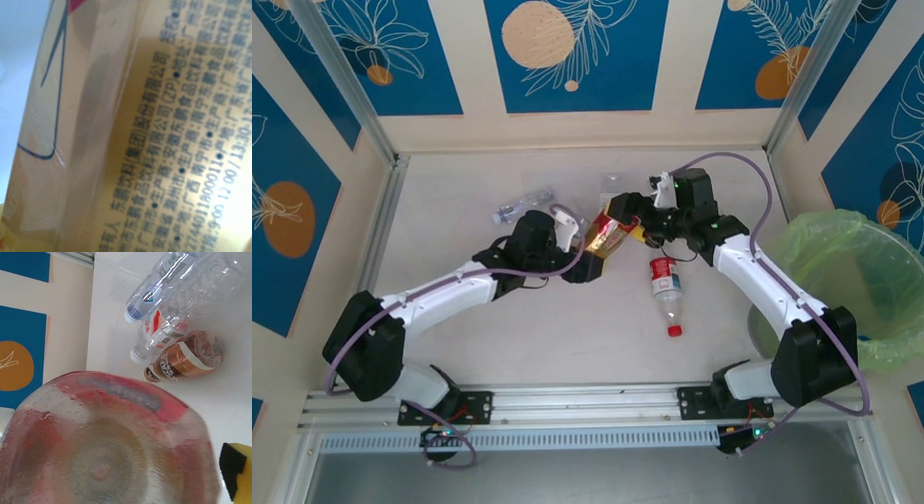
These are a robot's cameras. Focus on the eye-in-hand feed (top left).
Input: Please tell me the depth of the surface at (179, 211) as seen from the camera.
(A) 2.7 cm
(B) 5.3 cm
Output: (B) 5.3 cm
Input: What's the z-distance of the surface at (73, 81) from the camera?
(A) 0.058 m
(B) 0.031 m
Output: (A) 0.058 m
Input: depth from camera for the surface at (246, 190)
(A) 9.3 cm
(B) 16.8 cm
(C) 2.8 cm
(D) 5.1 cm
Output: (D) 5.1 cm
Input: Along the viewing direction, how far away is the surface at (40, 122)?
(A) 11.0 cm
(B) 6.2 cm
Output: (B) 6.2 cm
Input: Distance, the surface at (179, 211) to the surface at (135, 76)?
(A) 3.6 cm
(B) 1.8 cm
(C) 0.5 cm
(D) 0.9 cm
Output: (A) 3.6 cm
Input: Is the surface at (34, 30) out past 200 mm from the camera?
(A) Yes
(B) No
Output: (A) Yes
